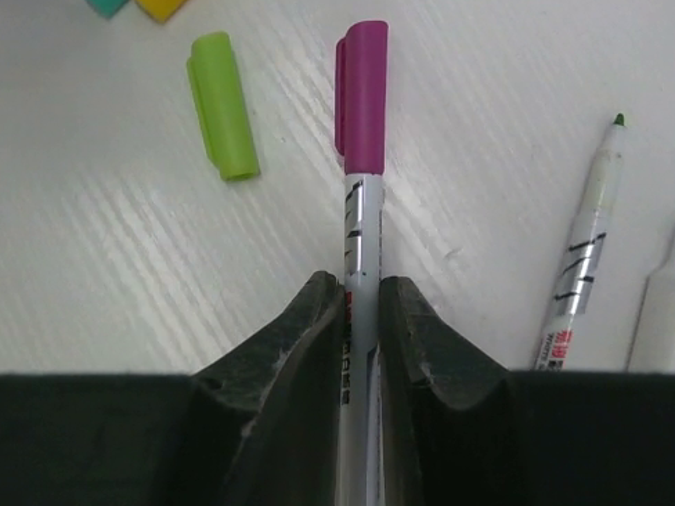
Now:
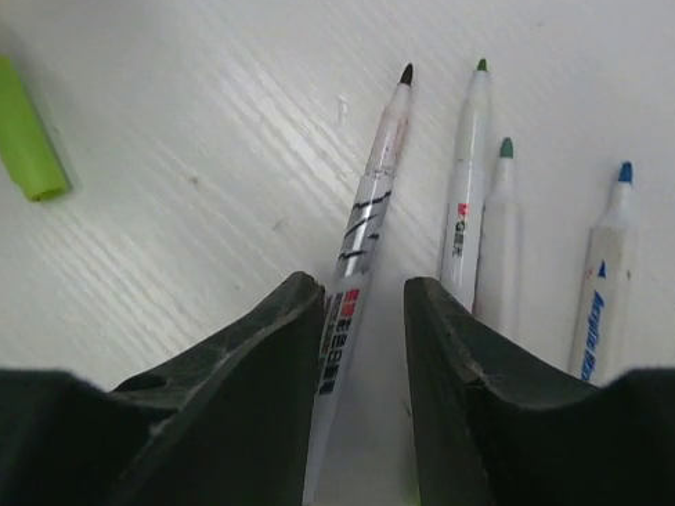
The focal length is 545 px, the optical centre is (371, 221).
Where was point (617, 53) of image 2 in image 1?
out of view
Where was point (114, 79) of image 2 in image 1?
[320, 76]
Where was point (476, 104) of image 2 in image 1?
[667, 174]
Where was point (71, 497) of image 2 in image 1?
on the gripper
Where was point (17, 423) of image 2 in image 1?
on the gripper
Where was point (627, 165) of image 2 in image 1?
out of view
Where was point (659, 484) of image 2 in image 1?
on the gripper
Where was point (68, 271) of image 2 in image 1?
[240, 254]
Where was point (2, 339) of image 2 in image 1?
[164, 306]
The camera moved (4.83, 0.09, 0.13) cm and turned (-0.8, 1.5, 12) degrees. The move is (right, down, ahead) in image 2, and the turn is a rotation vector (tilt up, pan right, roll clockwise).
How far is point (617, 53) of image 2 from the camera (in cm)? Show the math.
In image 1: out of view, so can't triangulate
Estimated depth ~ 16.8 cm
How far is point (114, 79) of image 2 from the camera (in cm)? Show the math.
In image 1: (320, 76)
Lens distortion: small
Corrected for the turn = (320, 76) rotated by (0.8, -1.5, -12) degrees = (275, 83)
Shift in x = 275 - 114 = 161 px
Pixels from centre = 275 - 371 = -96 px
Depth = (focal length * move right - pixels from centre * move ahead) / shift = (545 * 4.83 - (-96) * 0.13) / 161 = (2632.35 - (-12.48)) / 161 = 2644.83 / 161 = 16.4 cm
